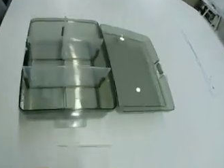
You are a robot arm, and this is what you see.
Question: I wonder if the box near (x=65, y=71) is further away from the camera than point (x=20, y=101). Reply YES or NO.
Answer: YES

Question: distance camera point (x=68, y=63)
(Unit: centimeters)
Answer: Looks like 23.0 centimeters.

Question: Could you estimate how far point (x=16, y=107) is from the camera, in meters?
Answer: The depth is 0.166 meters.

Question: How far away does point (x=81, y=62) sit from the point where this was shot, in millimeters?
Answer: It's 241 millimeters away.

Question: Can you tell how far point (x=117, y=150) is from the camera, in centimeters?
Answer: Depth: 19.3 centimeters.

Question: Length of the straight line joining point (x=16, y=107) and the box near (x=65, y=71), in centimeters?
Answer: I'd say 8.8 centimeters.

